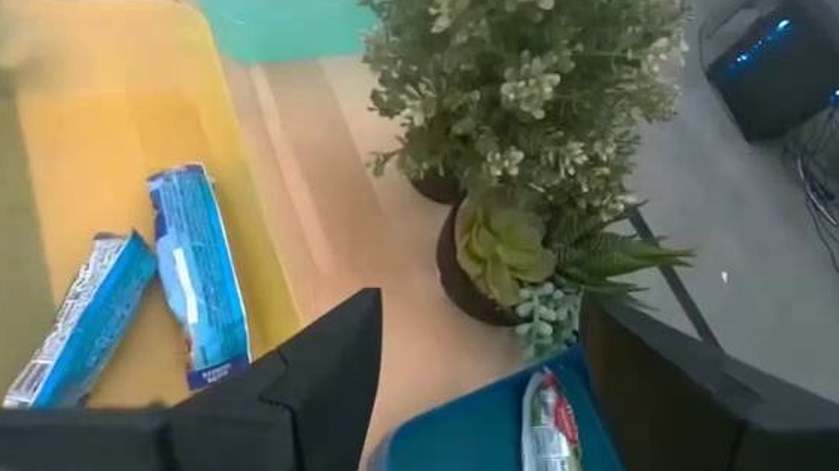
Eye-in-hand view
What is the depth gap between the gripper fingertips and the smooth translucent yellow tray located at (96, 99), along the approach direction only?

0.223 metres.

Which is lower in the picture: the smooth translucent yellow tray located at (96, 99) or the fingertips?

The fingertips.

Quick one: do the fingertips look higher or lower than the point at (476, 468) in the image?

Higher.

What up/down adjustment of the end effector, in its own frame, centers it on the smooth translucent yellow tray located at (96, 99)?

Up by 0.027 metres.

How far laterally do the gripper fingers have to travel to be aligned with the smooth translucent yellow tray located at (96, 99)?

Left by 0.232 metres.

